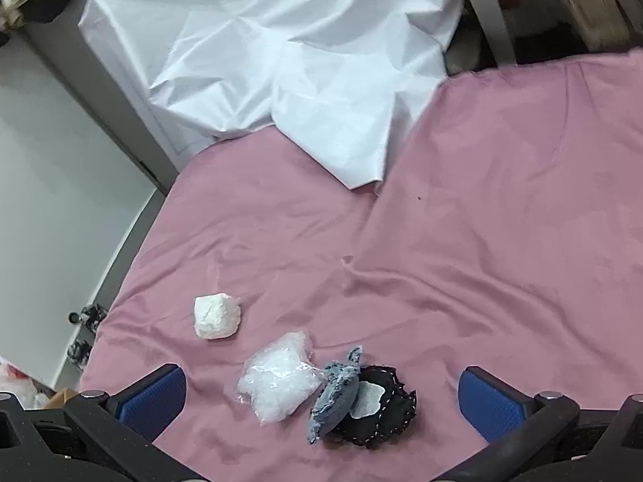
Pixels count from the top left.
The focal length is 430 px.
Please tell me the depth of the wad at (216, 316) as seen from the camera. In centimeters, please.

38.7

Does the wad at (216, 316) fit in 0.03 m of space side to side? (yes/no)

No

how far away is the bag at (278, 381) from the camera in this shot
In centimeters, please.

29.9

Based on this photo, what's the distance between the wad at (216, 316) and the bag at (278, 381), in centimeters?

11.6

